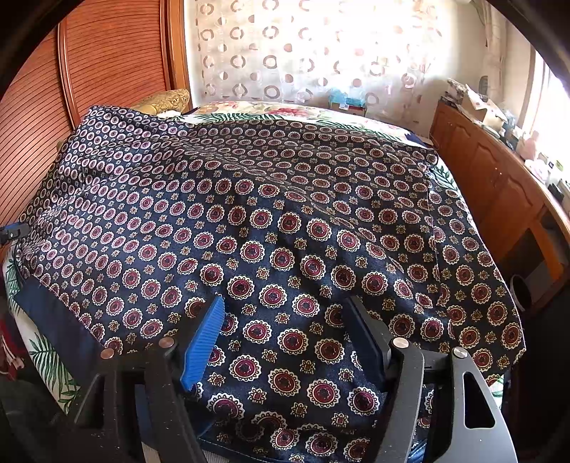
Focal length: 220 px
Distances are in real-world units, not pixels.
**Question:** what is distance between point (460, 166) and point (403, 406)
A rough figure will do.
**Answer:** about 1.77 meters

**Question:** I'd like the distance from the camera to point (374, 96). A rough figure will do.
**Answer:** about 1.51 meters

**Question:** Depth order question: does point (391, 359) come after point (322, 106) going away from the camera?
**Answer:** nope

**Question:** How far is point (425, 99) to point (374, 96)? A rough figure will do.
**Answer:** about 0.50 meters

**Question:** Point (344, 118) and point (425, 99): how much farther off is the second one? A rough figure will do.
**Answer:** about 0.21 meters

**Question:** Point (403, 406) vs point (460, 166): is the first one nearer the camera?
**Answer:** yep

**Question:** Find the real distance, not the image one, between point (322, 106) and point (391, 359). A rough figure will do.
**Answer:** about 2.12 meters

